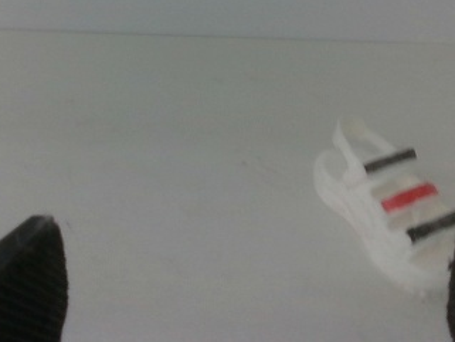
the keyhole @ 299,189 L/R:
not in frame
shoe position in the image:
387,205
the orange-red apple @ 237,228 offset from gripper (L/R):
can't see any orange-red apple
